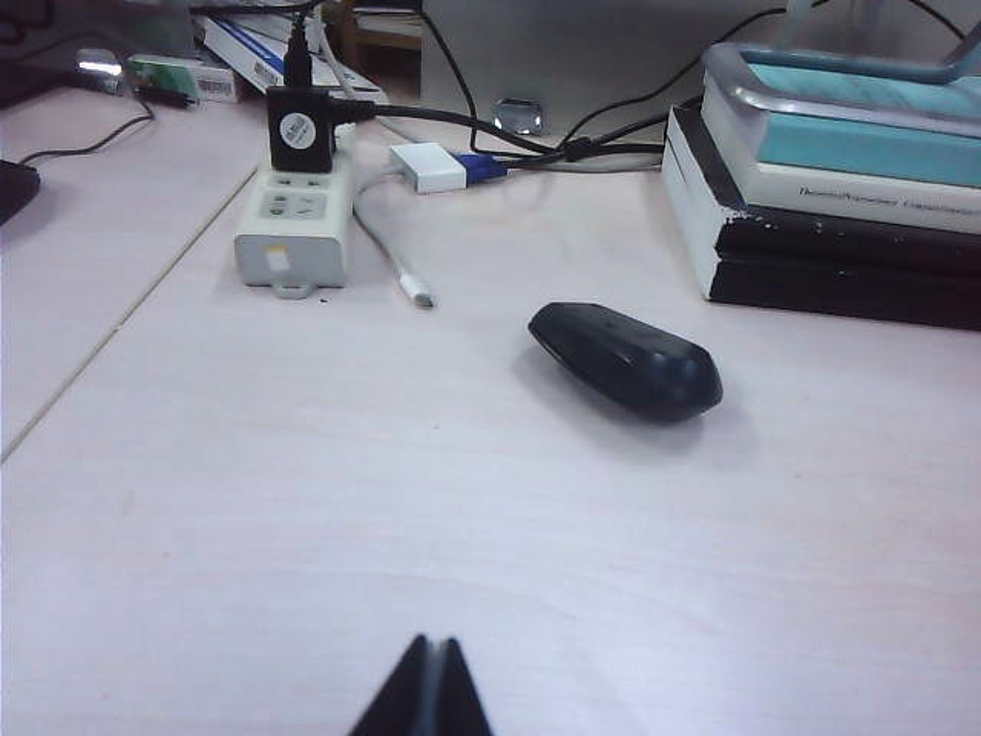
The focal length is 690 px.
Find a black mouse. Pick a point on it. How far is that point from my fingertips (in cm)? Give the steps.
Where the fingertips would meet: at (435, 648), depth ≈ 9.5 cm
Black mouse: at (649, 368), depth ≈ 30.2 cm
Ahead = object depth − fingertip depth = 30.2 − 9.5 = 20.7 cm
Right of the fingertips ≈ 7.2 cm
Down from the fingertips ≈ -3.8 cm
Total distance = √(ahead² + right² + down²) = √(20.7² + 7.2² + (-3.8)²) = 22.2 cm
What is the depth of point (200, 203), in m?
0.467
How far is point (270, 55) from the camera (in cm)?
59.0
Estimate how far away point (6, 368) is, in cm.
31.8
